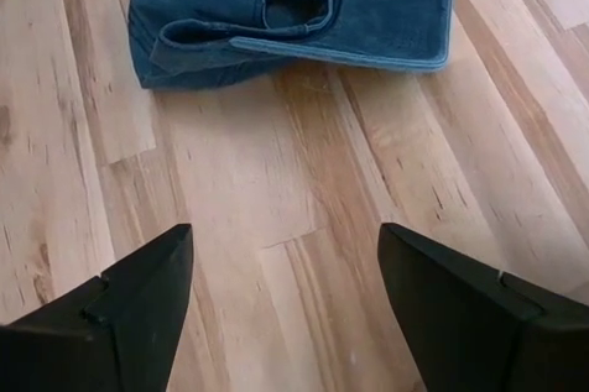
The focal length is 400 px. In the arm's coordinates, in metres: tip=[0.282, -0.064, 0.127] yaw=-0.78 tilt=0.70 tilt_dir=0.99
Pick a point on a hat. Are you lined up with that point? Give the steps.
Hat: pixel (285, 9)
Going straight down, the gripper lands at: (312, 275)
Offset right in the picture ≈ -0.011 m
Offset up in the picture ≈ 0.179 m
Picture right, in the arm's axes = (cos(yaw), sin(yaw)) = (cos(-0.78), sin(-0.78)) = (0.711, -0.703)
Picture up, in the arm's axes = (-sin(yaw), cos(yaw)) = (0.703, 0.711)
Move = offset right × picture right + offset up × picture up = -0.011 × (0.711, -0.703) + 0.179 × (0.703, 0.711) = (0.118, 0.135) m
Goal = tip + move = (0.282, -0.064) + (0.118, 0.135) = (0.400, 0.071) m
Distance to move = √(0.118² + 0.135²) = 0.179 m
Lined up (within 0.02 m)? 0.179 ≥ 0.02, so no
